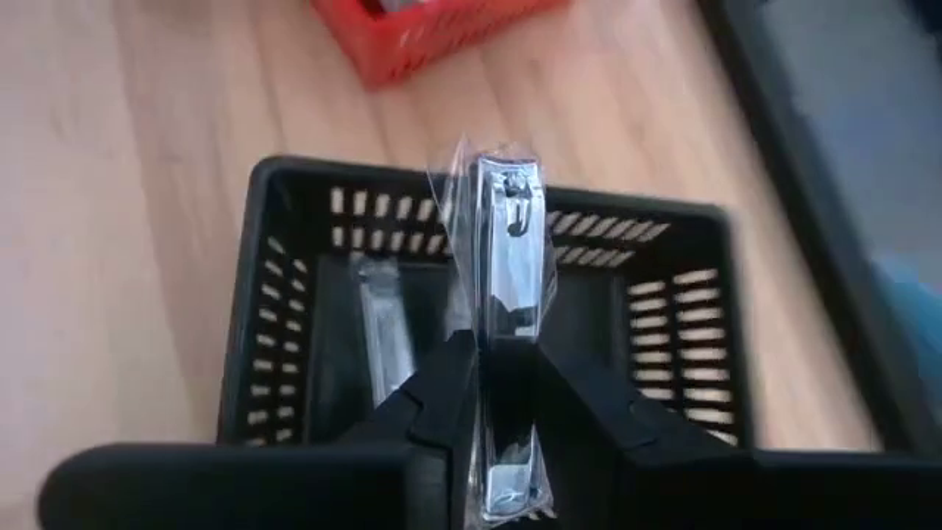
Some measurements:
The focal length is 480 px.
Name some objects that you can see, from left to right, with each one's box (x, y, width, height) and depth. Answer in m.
- black plastic basket: [218, 158, 536, 290], 0.191 m
- red plastic basket: [312, 0, 259, 87], 0.165 m

